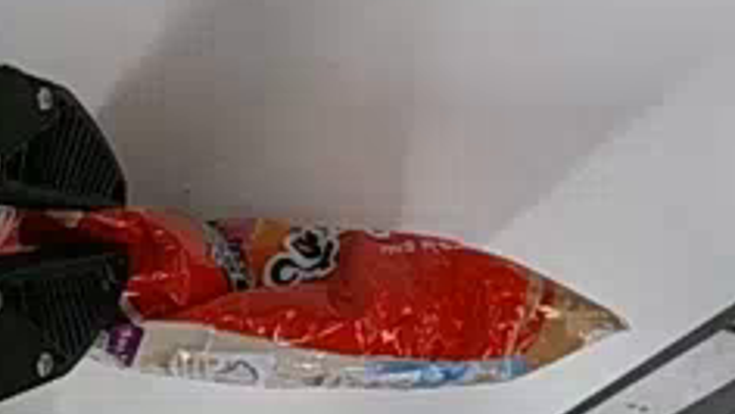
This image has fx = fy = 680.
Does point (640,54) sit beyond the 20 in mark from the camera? no
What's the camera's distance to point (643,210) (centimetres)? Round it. 40 cm
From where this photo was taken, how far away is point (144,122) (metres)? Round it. 0.28 m
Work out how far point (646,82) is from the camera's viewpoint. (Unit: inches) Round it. 13 in
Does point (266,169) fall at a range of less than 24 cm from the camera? no
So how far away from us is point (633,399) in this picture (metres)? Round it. 2.37 m
